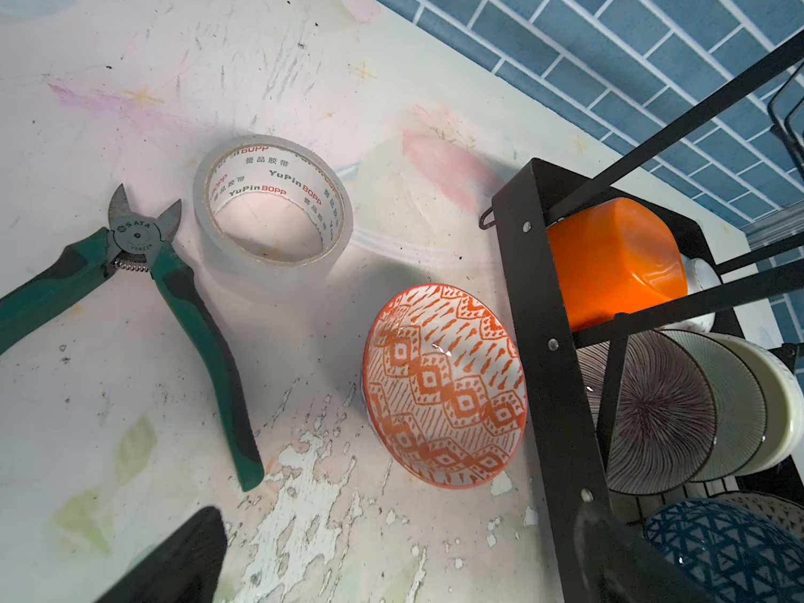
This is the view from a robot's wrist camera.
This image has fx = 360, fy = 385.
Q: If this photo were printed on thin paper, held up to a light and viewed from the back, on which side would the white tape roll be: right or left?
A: Right.
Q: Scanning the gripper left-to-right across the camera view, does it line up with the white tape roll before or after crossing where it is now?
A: Before.
